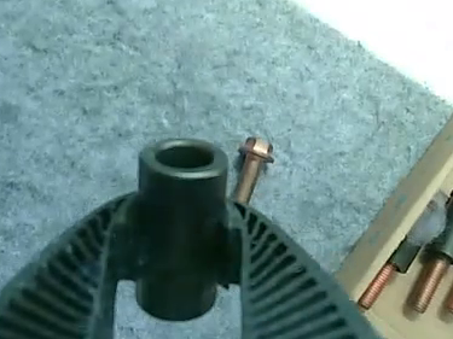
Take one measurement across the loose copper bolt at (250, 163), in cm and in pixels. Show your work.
Actual size ≈ 3.2 cm
Edge pixels: (234, 190), (265, 140)
Apparent size = sqrt((265 - 234)^2 + (190 - 140)^2) = 59 px
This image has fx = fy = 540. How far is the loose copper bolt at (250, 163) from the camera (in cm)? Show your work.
Distance = focal length * actual size / apparent size = 540 * 3.2 / 59 = 29.3 cm
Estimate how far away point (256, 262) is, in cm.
10.1
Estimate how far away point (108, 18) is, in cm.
32.7
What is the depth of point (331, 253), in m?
0.295
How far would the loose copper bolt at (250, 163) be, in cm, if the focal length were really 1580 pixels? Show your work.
Distance = focal length * actual size / apparent size = 1580 * 3.2 / 59 = 85.7 cm
